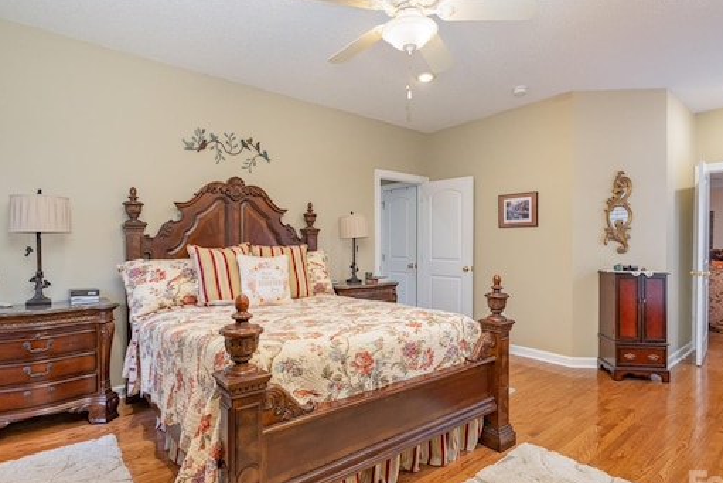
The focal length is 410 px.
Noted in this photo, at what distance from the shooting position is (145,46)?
319 centimetres

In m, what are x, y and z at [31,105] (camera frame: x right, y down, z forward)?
(-2.26, -0.93, 2.96)

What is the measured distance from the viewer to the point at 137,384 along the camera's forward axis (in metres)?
2.90

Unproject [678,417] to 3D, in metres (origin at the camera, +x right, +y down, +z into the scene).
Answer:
(2.19, 1.21, 2.68)

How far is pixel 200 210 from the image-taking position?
3.57 m

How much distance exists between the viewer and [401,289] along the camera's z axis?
5.65 meters

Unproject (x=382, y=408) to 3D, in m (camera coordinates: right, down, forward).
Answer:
(0.10, 0.78, 1.88)

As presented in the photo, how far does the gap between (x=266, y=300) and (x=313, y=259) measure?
89cm

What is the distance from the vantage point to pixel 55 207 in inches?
108

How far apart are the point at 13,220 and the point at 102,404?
1.30 m

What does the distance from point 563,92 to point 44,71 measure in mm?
4310

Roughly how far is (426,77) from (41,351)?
11.4ft

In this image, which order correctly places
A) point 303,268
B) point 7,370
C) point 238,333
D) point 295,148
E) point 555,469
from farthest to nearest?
point 295,148
point 303,268
point 7,370
point 555,469
point 238,333

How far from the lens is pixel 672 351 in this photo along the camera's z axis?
13.0 feet

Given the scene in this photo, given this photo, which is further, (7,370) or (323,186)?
(323,186)

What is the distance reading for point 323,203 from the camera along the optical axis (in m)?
4.44

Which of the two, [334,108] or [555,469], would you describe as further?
[334,108]

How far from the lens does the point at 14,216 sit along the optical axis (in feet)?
8.71

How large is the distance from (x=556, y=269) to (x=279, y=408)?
3.41 m

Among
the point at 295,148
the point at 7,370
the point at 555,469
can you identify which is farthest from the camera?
the point at 295,148

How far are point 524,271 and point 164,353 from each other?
11.6ft

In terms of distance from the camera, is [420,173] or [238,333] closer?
[238,333]

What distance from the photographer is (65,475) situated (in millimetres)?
2150
